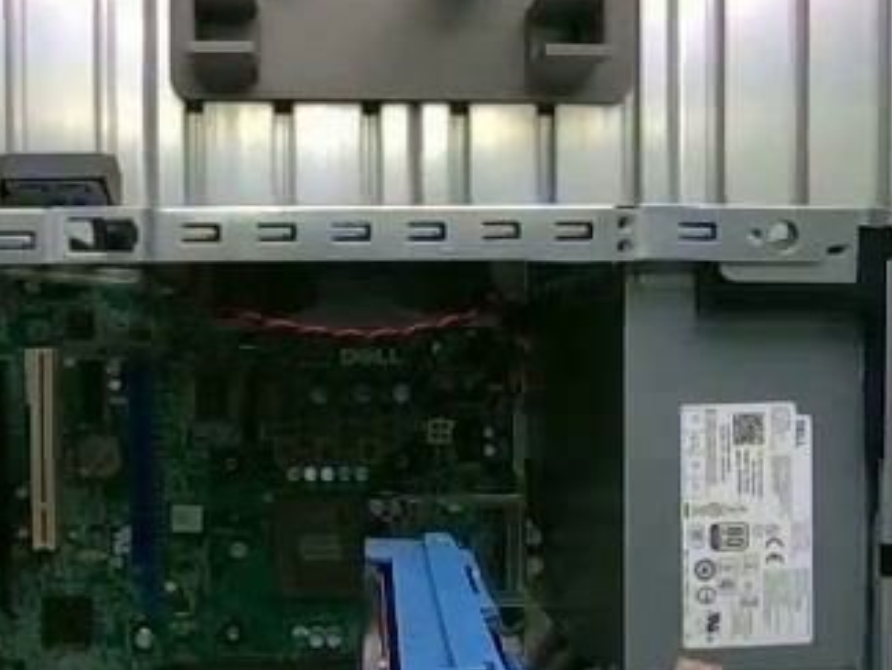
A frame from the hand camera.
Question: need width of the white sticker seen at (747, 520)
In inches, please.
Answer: roughly 1.6 inches

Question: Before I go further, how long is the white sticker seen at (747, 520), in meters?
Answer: roughly 0.077 meters

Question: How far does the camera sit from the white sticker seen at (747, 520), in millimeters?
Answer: roughly 342 millimeters

